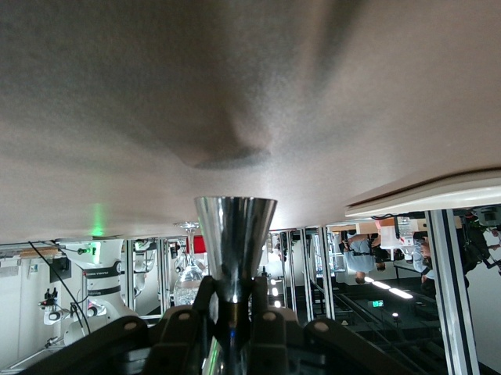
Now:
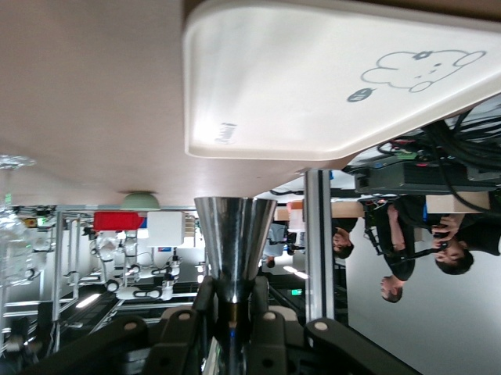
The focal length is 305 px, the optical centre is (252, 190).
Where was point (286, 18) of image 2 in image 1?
out of view
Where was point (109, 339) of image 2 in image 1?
on the gripper
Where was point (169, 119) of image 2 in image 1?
[349, 201]
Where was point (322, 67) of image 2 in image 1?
out of view
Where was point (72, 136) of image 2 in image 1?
hidden
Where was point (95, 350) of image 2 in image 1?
on the gripper
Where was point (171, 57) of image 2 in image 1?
[396, 186]
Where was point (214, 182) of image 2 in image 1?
[329, 218]
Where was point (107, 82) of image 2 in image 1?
[335, 196]
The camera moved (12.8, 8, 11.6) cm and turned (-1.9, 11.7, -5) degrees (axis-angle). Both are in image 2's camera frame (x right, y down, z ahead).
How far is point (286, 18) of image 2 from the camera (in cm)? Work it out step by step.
In image 1: out of view, so can't triangulate
Estimated depth ≈ 14.8 cm
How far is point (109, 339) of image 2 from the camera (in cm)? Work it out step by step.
In image 1: it moves with the camera, so can't triangulate
Estimated depth ≈ 10.2 cm
